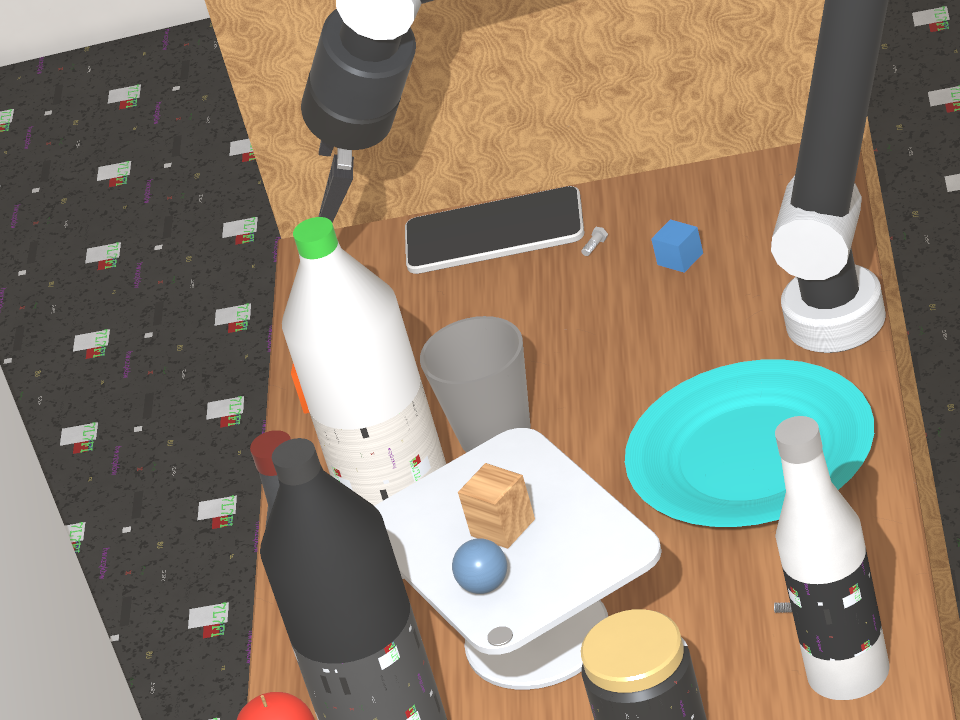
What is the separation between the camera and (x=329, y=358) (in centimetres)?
248.9

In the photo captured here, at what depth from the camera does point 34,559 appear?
3116 millimetres

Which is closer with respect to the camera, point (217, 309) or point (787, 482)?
point (787, 482)

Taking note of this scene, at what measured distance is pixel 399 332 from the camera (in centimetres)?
251.3

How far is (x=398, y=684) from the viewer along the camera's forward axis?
2360mm

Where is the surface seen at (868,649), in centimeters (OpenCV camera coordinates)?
(27.5, 20.5, 239.6)

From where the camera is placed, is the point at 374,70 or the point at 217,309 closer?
the point at 374,70

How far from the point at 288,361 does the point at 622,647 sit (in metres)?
0.605

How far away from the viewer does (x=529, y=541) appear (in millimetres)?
2461

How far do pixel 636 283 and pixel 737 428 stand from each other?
0.228 m

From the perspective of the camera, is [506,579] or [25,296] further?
[25,296]

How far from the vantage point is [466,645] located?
8.330 feet

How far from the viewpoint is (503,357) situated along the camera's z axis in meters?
2.723

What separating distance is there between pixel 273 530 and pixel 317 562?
4.0 cm

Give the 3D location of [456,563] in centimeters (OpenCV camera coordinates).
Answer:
(-1.7, 14.5, 241.1)

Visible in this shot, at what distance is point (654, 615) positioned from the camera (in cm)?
238.4

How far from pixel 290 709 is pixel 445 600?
14.3 centimetres
